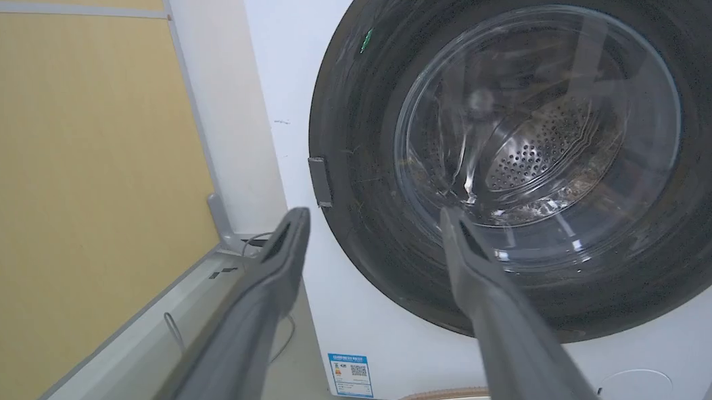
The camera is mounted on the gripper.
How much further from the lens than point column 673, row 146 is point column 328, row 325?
by 22.3 cm
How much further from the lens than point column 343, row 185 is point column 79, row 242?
by 33.6 cm
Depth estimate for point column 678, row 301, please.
Maybe 34.4 cm.
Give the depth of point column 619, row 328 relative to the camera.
It's 37.8 cm away.
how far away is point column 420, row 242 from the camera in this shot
Close to 42.7 cm.
